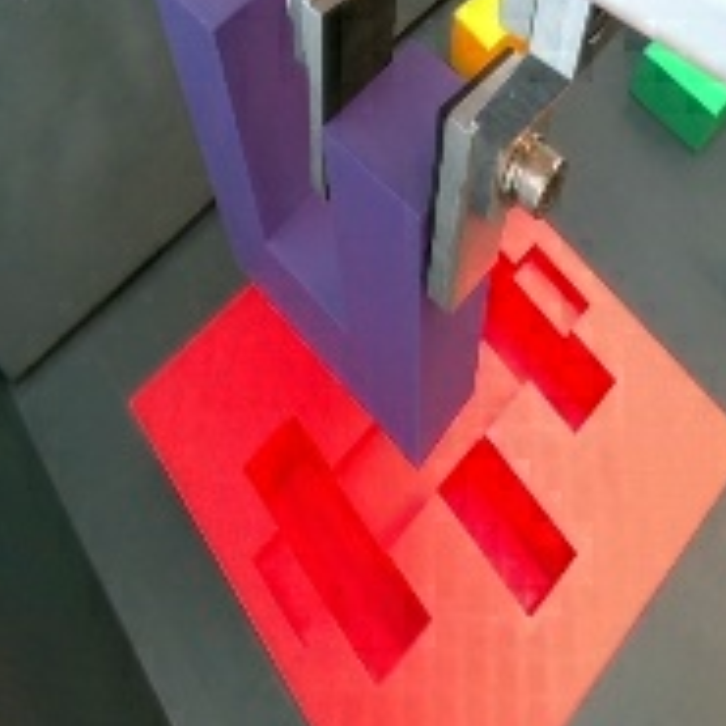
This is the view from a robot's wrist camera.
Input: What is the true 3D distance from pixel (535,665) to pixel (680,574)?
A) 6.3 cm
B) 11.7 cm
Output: B) 11.7 cm
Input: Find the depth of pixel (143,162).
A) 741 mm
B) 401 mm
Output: B) 401 mm
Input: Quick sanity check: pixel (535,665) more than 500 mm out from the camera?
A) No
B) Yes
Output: A) No
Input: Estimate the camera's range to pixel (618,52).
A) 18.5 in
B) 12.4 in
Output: A) 18.5 in
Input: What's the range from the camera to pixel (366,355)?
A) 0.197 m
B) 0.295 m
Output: A) 0.197 m
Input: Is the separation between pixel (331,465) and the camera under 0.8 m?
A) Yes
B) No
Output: A) Yes
